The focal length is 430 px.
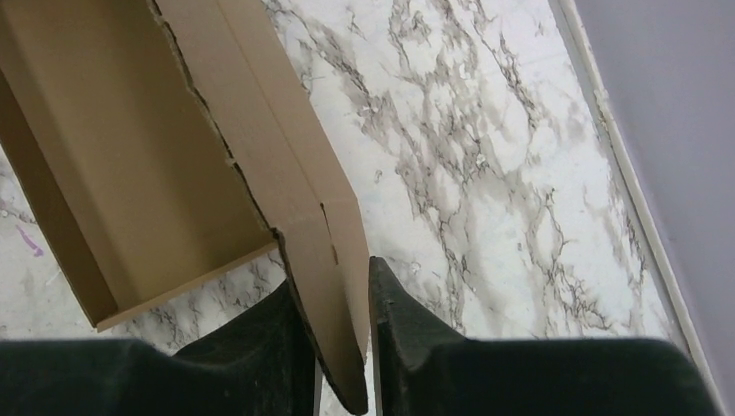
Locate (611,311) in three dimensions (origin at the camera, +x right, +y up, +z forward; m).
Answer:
(0.243, -0.103, 0.430)

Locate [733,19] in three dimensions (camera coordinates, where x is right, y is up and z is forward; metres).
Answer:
(0.294, 0.151, 0.349)

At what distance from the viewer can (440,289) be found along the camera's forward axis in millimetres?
382

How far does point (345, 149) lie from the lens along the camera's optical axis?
374mm

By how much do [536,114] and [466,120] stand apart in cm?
8.0

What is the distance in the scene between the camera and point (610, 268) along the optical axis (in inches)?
17.18

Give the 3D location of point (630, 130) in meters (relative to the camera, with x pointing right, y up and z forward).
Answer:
(0.280, 0.083, 0.462)

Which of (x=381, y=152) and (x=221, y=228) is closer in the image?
(x=221, y=228)

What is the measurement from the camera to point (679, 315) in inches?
17.86

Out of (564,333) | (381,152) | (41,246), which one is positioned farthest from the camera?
(564,333)

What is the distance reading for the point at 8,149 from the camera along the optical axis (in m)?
0.270

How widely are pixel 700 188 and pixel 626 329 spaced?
154 millimetres

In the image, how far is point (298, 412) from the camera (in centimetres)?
8.4

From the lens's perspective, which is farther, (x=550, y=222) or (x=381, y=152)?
(x=550, y=222)

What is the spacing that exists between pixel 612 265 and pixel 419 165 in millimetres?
227

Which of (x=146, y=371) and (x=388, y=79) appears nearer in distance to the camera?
(x=146, y=371)

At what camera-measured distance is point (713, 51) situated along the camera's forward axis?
1.210ft

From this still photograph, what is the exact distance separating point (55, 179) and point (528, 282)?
1.311 feet

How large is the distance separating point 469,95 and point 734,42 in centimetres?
21.2

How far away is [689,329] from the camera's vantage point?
45.5cm

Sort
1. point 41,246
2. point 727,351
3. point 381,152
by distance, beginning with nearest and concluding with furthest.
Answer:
point 41,246 → point 381,152 → point 727,351

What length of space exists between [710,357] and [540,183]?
269 mm

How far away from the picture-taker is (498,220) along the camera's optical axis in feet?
1.337
